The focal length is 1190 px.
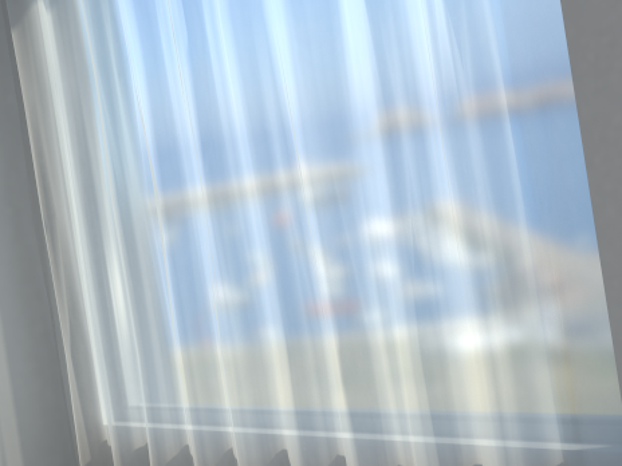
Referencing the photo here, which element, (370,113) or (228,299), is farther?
(228,299)

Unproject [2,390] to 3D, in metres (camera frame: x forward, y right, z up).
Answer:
(5.68, -1.50, -0.77)

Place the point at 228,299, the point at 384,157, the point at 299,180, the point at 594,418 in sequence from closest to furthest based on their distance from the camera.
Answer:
1. the point at 594,418
2. the point at 384,157
3. the point at 299,180
4. the point at 228,299

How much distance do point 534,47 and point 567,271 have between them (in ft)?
2.10

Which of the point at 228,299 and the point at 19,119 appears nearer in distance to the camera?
the point at 228,299

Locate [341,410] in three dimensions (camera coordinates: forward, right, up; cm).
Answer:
(423, 11, -63)

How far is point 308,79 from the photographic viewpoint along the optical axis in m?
4.13

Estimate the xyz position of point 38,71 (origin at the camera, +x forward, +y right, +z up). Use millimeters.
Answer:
(5563, -1292, 766)

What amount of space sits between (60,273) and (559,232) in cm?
287

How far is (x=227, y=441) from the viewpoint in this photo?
4.83 m

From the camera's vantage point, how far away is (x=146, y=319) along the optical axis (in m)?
5.09

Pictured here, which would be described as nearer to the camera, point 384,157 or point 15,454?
point 384,157

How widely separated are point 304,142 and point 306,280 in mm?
523

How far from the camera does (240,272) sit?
4598 mm

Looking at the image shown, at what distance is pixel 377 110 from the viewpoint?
390cm

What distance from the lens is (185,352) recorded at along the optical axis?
4866 millimetres

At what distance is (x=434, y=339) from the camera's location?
12.7 feet

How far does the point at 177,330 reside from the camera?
4.88m

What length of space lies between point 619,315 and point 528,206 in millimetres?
461

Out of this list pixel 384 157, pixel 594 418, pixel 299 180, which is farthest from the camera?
pixel 299 180

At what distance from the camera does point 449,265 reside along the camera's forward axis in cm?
384

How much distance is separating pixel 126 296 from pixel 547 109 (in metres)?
2.45

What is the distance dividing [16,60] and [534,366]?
10.3ft
